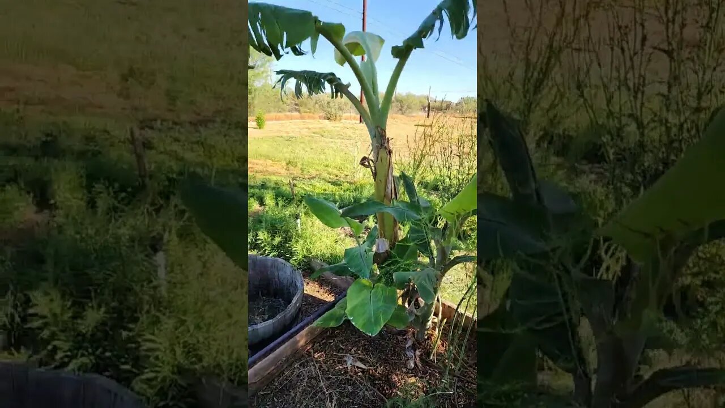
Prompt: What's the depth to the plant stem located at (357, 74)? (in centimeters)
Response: 322.4 centimeters

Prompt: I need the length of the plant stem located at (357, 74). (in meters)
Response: 0.840 meters

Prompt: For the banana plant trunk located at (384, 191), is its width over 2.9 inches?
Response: Yes

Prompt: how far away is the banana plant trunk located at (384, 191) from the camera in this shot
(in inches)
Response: 132.2 inches

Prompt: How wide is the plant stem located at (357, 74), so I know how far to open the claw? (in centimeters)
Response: 5.0 centimeters

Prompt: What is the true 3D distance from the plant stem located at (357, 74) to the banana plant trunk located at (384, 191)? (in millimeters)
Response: 836 millimeters

